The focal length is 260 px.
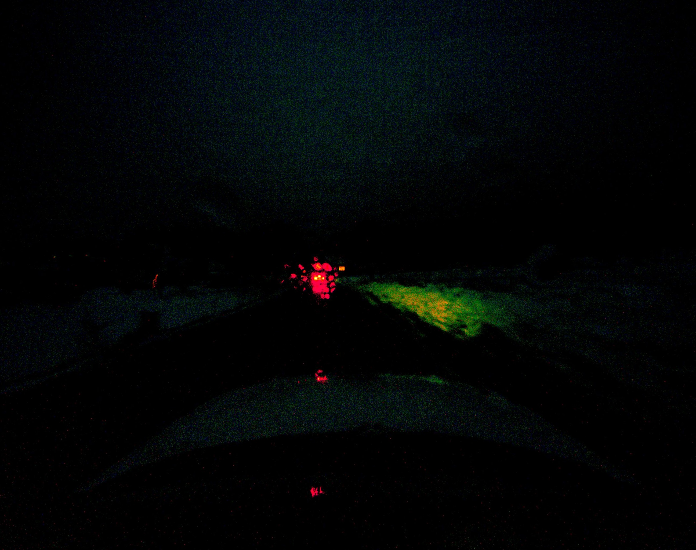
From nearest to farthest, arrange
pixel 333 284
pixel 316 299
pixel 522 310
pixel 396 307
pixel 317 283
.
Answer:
pixel 522 310 < pixel 396 307 < pixel 316 299 < pixel 333 284 < pixel 317 283

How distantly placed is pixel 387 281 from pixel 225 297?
27762 mm

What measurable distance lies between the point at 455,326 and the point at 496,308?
38.3 inches

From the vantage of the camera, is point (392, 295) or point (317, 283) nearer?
point (392, 295)

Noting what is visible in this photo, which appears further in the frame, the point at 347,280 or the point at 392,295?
the point at 347,280

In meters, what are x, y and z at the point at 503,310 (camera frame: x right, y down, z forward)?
(3.17, 0.77, 5.48)

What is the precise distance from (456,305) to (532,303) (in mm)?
2157

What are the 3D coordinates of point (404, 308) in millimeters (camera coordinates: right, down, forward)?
(1957, 1291, 9827)

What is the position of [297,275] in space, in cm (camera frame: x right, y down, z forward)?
(-1368, 48, 6417)

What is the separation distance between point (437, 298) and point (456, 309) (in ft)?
6.24

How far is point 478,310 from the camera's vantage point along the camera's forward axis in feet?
20.1

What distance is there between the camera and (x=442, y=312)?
721 cm

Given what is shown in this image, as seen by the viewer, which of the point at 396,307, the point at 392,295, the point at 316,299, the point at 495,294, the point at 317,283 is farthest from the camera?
the point at 317,283

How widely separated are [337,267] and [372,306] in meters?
28.4

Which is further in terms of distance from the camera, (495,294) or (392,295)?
(392,295)

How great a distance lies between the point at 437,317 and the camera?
701 cm

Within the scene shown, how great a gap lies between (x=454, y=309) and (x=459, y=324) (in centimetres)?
116

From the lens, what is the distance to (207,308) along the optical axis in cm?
2674

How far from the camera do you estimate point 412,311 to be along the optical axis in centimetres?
863

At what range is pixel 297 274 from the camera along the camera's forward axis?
73.0m

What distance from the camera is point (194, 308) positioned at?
28.6 meters

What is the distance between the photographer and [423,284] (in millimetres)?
12432

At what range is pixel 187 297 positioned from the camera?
1599 inches
